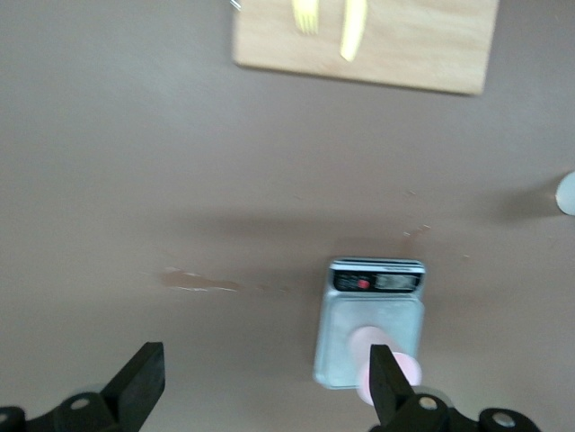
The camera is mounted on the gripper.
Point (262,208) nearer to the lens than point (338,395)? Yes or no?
Yes.
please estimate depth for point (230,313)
0.494 meters.
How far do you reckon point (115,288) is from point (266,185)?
0.241 meters.
